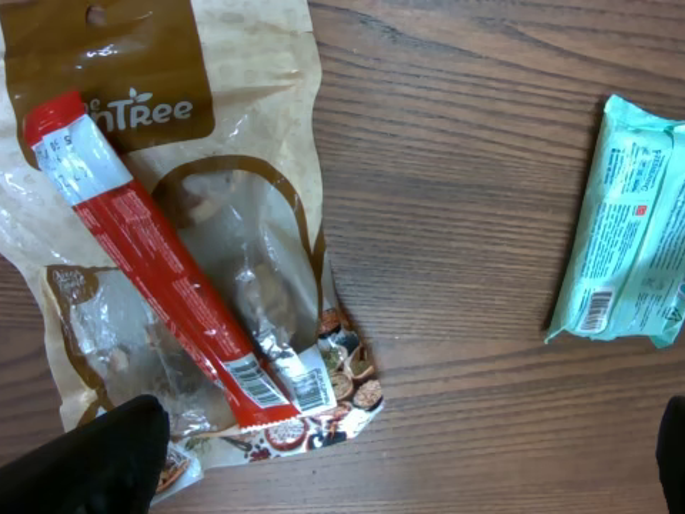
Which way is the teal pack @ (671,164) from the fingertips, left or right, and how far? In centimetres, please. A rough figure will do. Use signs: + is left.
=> -13
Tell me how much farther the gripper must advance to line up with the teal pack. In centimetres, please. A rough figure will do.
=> 14
